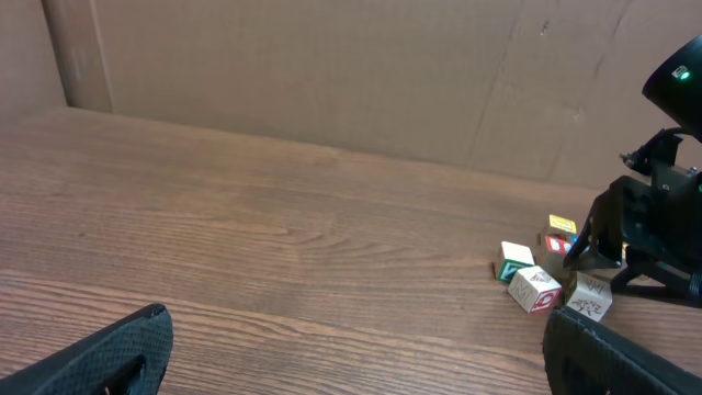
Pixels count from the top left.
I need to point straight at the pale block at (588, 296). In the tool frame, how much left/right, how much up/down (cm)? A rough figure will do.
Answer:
22 centimetres right, then 16 centimetres down
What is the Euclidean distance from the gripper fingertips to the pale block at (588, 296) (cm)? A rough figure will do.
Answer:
33 centimetres
